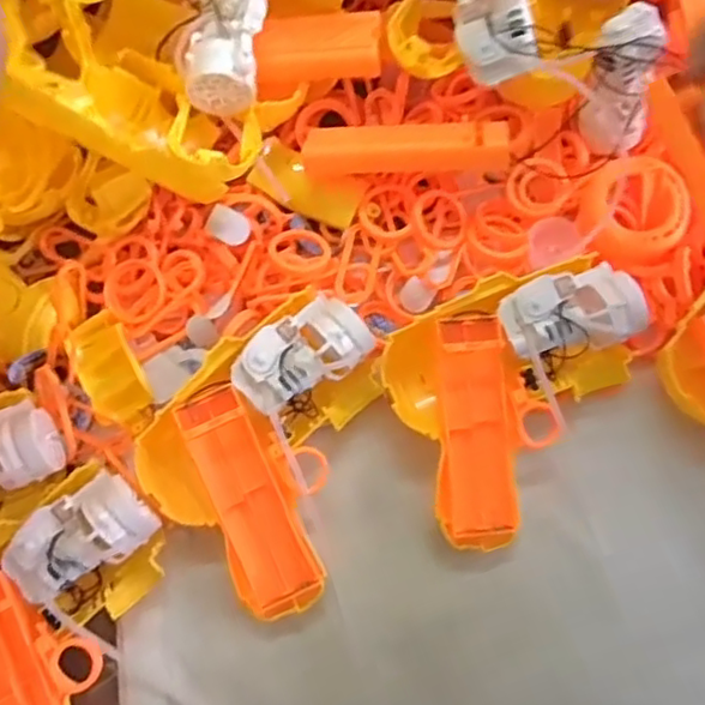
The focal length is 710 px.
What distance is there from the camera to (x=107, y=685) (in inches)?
14.11

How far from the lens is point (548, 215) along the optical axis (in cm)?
39.5

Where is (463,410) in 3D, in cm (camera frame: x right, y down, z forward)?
(5.6, 3.0, 35.9)

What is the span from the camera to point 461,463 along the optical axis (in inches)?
14.05

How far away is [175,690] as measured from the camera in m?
0.354

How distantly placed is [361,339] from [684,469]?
0.188 m

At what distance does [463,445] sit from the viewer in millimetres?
357

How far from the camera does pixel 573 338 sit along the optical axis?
352 millimetres

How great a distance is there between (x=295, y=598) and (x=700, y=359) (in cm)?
24.3

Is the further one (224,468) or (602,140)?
(602,140)

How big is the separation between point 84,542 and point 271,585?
0.092m

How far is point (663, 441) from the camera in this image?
37.9cm

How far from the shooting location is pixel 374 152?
14.90 inches

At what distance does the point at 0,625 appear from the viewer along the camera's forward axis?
0.343 metres

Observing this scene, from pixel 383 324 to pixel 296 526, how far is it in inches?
4.84

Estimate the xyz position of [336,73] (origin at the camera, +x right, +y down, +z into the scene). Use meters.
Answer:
(-0.009, -0.151, 0.381)

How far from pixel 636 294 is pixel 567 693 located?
0.196 meters

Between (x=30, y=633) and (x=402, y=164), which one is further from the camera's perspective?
(x=402, y=164)

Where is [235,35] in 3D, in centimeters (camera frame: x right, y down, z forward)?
(-5.8, -15.8, 35.2)

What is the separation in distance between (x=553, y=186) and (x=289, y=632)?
282mm

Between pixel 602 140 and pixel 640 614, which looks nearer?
pixel 640 614
